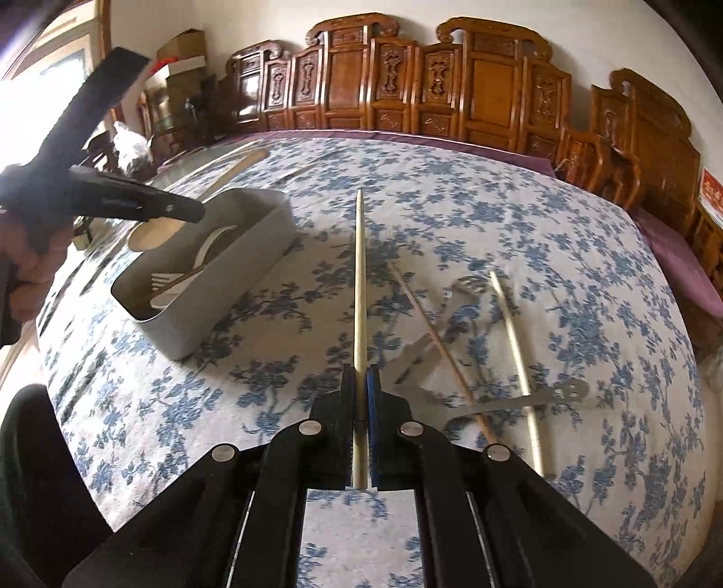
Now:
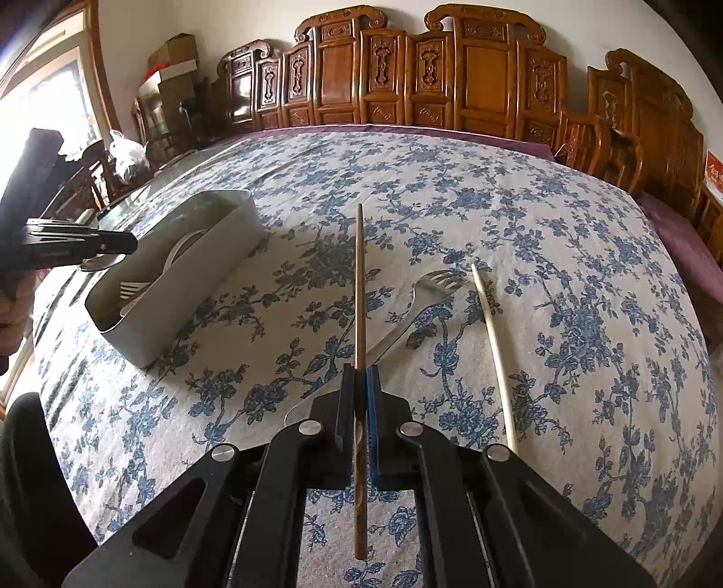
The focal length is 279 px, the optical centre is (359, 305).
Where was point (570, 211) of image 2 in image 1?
[572, 227]
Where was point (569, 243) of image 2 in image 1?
[572, 256]
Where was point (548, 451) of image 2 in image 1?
[563, 428]
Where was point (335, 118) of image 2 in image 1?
[341, 123]
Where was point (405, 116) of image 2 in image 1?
[411, 125]
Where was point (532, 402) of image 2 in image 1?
[548, 387]
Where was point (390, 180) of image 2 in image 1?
[411, 190]
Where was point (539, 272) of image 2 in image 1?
[548, 281]
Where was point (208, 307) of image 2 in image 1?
[247, 301]
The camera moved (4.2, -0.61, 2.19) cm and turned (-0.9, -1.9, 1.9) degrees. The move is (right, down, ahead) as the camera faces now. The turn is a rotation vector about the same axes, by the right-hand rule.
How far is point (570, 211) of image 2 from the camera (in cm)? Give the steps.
Match in image 1: (572, 227)
Lens distortion: too large to triangulate
Depth ≈ 28.9 cm
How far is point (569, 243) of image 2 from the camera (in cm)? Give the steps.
Match in image 1: (572, 256)
Lens distortion: too large to triangulate
Depth ≈ 24.4 cm
